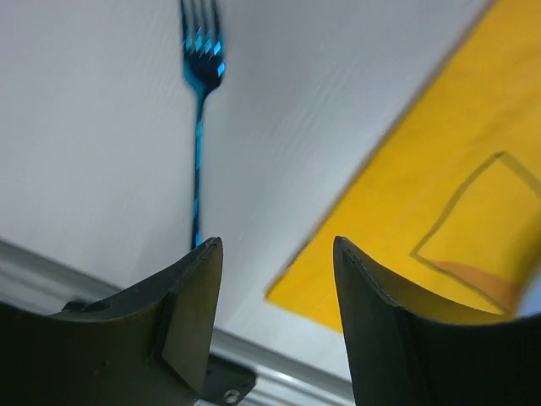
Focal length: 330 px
> how much do we shift the wrist sideways to center the fingers on the yellow cloth seen at (x=442, y=207)
Measure in mm.
From here, 113 millimeters to the right.
> In this image, is the fork seen at (x=204, y=67) less than 50 millimeters from the tips of the fingers? (yes/no)
No.
> how far forward must the claw go to be level with the yellow cloth seen at (x=442, y=207)
Measure in mm.
Looks like 63 millimeters.
